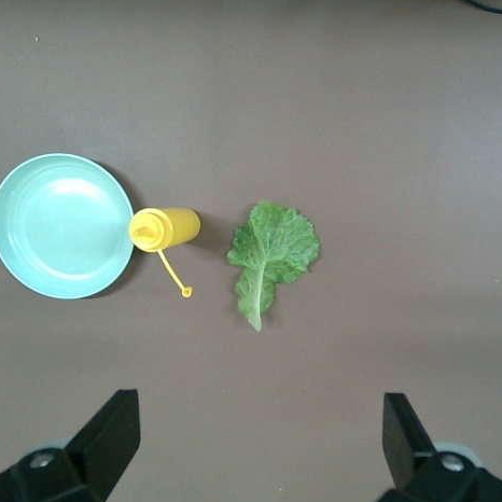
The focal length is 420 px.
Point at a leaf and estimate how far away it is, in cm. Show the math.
Position in the image: (276, 243)
Edges: (237, 293), (300, 214)
Span in pixels = sqrt((300 - 237)^2 + (293 - 214)^2) = 101 px
Real span: about 14.0 cm
Distance from the camera = focal length * real span / span in pixels = 420 * 14.0 / 101 = 58.2 cm
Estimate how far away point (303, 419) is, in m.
0.62
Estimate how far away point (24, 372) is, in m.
0.62
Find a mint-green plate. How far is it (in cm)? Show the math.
Position in the image: (60, 213)
Edges: (62, 154), (62, 297)
Span in pixels = 297 - 154 = 143 px
Real span: about 19.7 cm
Distance from the camera = focal length * real span / span in pixels = 420 * 19.7 / 143 = 57.9 cm
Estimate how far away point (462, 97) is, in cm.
55.9
